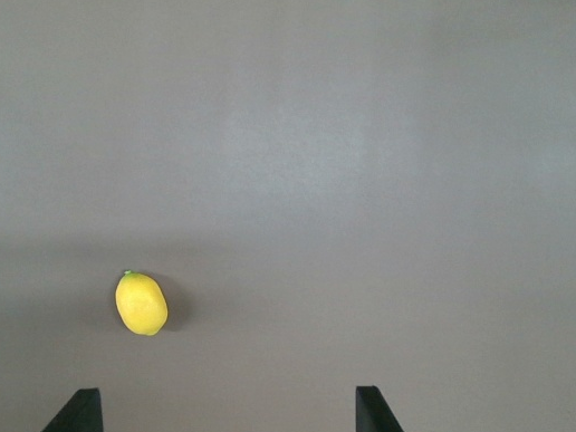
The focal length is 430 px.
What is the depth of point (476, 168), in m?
0.632
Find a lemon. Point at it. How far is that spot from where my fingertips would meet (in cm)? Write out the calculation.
Where the fingertips would meet: at (230, 393), depth ~ 16.4 cm
Lemon: at (142, 309), depth ~ 55.5 cm
Forward = object depth - fingertip depth = 55.5 - 16.4 = 39.1 cm
Right of the fingertips ~ -13.8 cm
Down from the fingertips ~ 3.5 cm
Total distance = sqrt(forward**2 + right**2 + down**2) = sqrt(39.1**2 + (-13.8)**2 + 3.5**2) = 41.6 cm
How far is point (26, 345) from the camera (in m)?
0.613
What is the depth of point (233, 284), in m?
0.625
